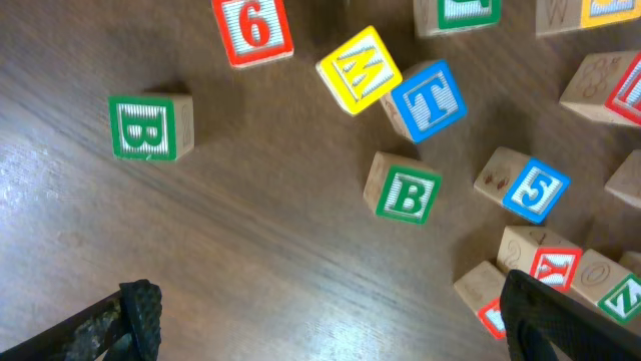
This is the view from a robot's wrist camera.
What lateral direction should the gripper take to retreat from the yellow block at (359, 71)?
A. left
B. right
A
I'm trying to figure out the layout here. Is the green block at (152, 118) on the left or the right of the blue-topped block at (424, 105) in the photo?
A. right
B. left
B
With this view, which vertical direction should the gripper go to line up with the yellow block at (359, 71)?
A. down
B. up
B
Advancing 1 inch: do the gripper fingertips stop short of the blue-topped block at (424, 105)?
A. No
B. Yes
B
